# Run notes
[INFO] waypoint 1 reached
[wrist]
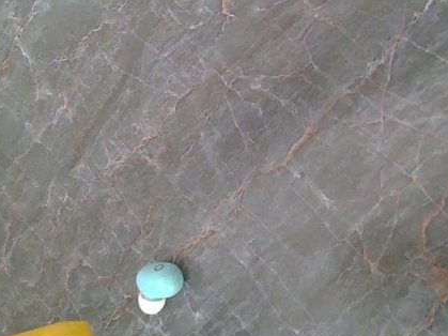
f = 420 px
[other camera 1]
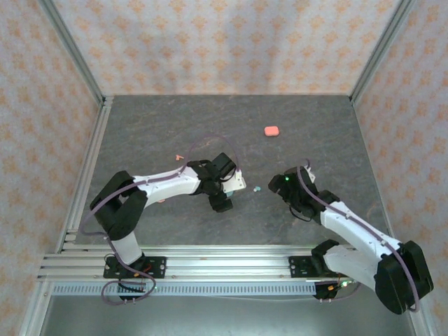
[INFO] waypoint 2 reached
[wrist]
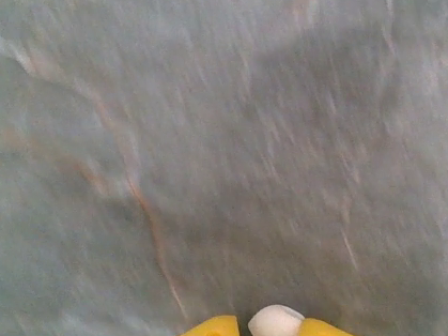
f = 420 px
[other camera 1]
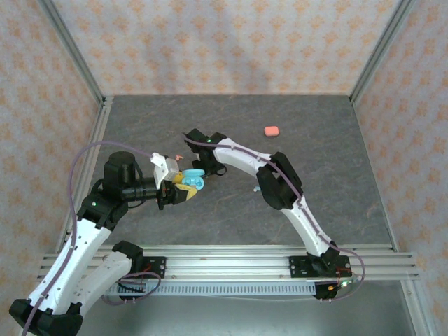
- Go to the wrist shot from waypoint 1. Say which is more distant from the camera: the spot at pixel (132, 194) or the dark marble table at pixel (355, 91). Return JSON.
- {"result": "spot at pixel (132, 194)"}
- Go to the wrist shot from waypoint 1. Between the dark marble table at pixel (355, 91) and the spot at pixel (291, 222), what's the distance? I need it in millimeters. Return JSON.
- {"result_mm": 55}
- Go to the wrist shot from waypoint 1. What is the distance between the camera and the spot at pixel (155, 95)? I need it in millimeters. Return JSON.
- {"result_mm": 203}
